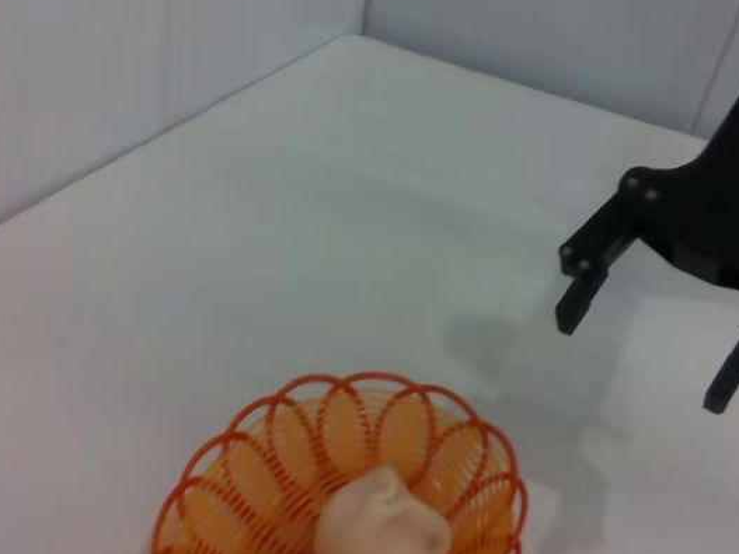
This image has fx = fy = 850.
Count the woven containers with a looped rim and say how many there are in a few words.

Just one

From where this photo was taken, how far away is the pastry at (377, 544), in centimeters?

Close to 36.3 cm.

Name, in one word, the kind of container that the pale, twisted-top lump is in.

Basket

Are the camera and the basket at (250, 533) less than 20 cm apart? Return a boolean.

False

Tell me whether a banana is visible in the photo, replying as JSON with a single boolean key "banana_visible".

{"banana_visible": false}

